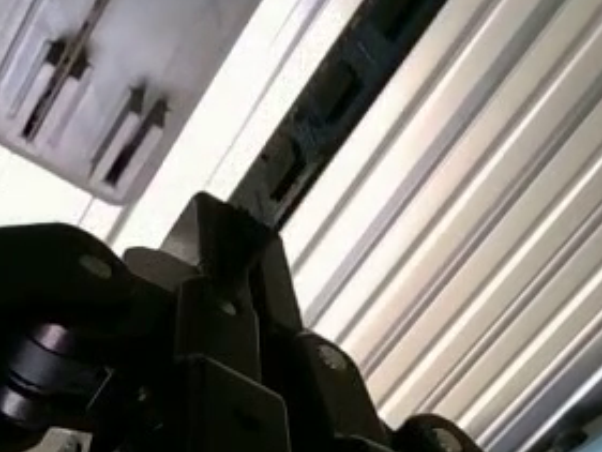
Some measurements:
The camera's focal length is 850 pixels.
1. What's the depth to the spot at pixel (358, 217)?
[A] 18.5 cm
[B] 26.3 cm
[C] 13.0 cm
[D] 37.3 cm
D
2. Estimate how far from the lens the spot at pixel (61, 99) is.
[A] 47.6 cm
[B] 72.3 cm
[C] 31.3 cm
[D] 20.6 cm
C
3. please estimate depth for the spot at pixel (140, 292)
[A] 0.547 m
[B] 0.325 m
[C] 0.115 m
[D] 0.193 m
C
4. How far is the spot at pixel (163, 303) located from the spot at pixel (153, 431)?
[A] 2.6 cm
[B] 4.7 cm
A
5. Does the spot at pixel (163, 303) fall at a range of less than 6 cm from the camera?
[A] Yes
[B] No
B
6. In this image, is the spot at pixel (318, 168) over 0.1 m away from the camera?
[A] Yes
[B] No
A
